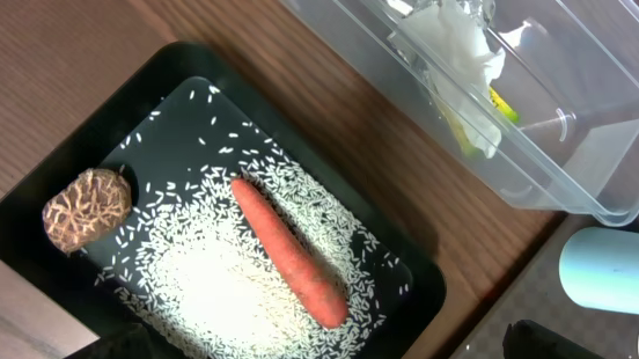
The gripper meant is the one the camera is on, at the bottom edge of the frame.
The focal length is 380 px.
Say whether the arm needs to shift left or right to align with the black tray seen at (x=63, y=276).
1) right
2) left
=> 2
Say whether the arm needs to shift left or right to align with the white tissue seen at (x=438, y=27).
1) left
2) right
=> 2
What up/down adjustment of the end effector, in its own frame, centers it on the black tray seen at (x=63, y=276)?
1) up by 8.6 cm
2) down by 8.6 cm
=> 2
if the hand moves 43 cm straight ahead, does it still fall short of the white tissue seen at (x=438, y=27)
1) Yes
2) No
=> 2
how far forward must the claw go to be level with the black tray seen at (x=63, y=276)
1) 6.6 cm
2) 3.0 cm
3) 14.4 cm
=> 3
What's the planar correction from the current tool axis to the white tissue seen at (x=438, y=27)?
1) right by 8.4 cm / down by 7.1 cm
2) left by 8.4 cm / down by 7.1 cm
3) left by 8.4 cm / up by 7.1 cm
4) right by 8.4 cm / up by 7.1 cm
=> 4
